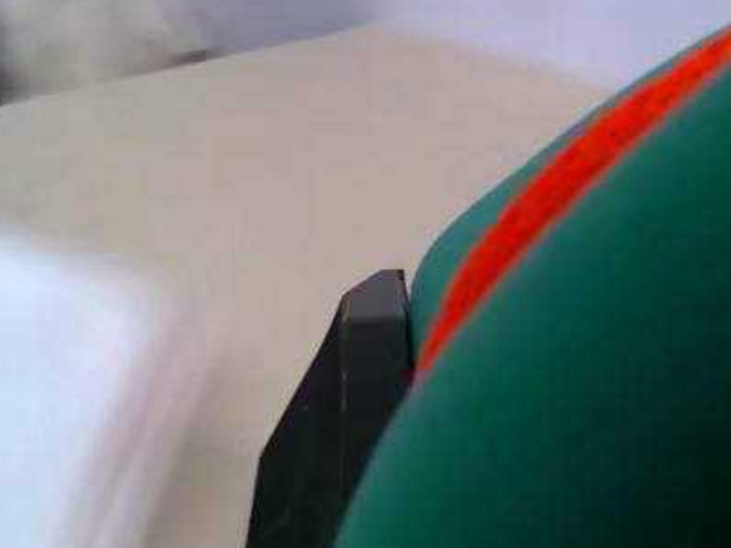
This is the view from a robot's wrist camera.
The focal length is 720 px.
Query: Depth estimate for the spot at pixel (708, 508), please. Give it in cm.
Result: Its depth is about 6.2 cm.
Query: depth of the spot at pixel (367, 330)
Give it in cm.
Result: Roughly 8.6 cm from the viewpoint.
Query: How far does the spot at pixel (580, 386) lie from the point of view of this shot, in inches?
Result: Approximately 2.6 in.
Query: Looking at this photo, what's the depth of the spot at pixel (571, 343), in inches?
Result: It's about 2.7 in away.
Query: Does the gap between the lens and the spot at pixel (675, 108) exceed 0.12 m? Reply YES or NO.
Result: NO
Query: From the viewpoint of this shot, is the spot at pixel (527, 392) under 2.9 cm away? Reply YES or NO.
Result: NO
